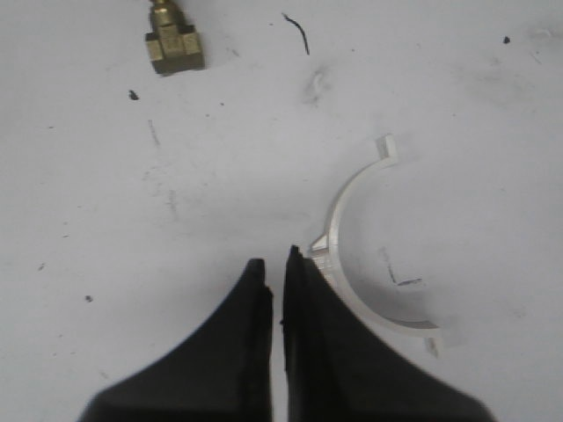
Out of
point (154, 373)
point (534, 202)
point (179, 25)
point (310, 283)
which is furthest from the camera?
point (534, 202)

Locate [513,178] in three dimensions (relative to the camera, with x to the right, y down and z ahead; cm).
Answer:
(16.3, -1.0, 30.7)

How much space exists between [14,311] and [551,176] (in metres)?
0.379

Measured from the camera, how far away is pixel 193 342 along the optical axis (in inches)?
3.06

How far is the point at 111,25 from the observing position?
305 mm

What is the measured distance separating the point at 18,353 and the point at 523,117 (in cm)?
38.2

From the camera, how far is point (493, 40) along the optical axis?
1.034 ft

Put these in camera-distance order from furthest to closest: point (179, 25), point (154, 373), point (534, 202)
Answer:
1. point (534, 202)
2. point (179, 25)
3. point (154, 373)

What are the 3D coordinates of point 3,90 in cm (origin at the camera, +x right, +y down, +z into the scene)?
(-19.2, -7.0, 29.9)

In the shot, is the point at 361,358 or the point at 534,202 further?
the point at 534,202

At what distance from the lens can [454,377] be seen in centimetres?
29.3

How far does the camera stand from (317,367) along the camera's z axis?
77 millimetres

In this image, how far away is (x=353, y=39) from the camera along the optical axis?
311 millimetres

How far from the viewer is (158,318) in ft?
0.953

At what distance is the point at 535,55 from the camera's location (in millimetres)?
316

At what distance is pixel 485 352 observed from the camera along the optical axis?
296 mm

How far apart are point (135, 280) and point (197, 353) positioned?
0.237 meters

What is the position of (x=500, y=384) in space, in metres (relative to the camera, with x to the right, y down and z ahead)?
(0.147, 0.131, 0.294)

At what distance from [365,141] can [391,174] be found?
3.0 cm

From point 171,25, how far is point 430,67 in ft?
0.598

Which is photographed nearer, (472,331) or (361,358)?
(361,358)

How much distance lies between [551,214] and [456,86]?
0.112 m

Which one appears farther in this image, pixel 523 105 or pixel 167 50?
pixel 523 105
